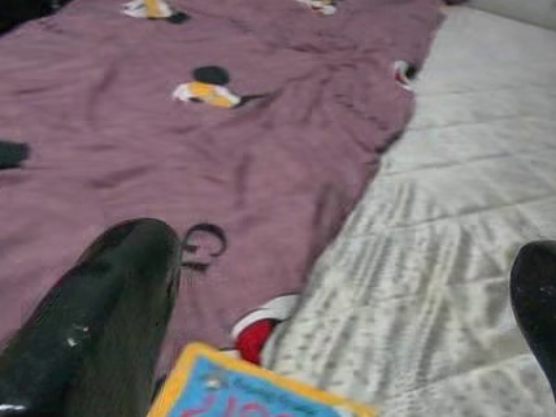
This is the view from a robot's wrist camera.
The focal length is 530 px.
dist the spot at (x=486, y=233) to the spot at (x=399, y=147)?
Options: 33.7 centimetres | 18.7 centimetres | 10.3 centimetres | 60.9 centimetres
18.7 centimetres
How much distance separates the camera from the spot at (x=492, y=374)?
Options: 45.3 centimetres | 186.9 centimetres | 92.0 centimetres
45.3 centimetres
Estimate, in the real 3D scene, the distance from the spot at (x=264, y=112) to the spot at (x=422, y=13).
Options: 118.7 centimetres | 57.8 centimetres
57.8 centimetres
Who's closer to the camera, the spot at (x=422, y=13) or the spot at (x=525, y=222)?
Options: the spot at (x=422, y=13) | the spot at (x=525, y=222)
the spot at (x=525, y=222)
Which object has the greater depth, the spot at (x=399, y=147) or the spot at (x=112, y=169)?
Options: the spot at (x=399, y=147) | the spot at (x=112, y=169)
the spot at (x=399, y=147)
